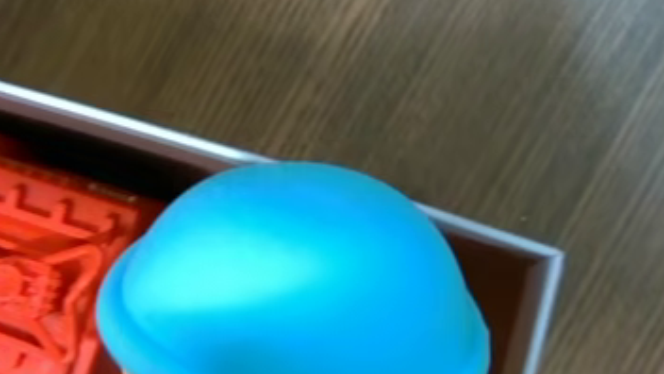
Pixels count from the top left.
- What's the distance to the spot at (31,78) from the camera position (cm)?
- 20.5 centimeters
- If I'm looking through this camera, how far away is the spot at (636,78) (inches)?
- 7.7 inches
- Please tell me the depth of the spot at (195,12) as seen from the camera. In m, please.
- 0.204 meters
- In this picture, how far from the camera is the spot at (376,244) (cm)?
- 7.4 centimeters
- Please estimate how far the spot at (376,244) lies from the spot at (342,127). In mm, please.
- 127 millimeters
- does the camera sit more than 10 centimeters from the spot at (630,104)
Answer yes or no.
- yes
